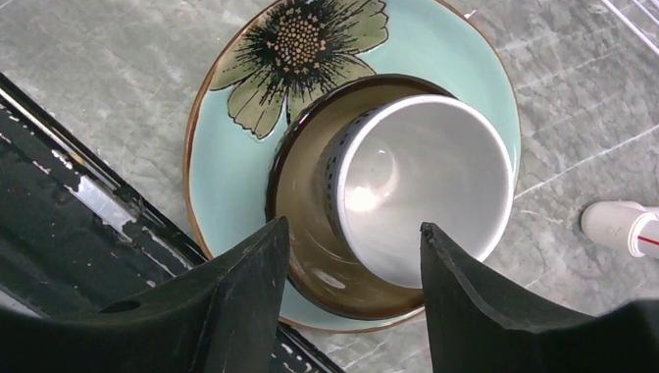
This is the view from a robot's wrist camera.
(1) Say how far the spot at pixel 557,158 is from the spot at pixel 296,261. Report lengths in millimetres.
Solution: 229 millimetres.
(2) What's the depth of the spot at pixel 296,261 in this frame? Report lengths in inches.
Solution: 7.3 inches.
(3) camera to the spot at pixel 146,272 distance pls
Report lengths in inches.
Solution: 9.1 inches.
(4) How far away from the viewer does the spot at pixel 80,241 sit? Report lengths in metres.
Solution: 0.218 metres.
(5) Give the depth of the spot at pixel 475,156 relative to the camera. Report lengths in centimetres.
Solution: 16.2 centimetres.
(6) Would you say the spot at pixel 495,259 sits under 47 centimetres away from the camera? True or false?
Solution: True.
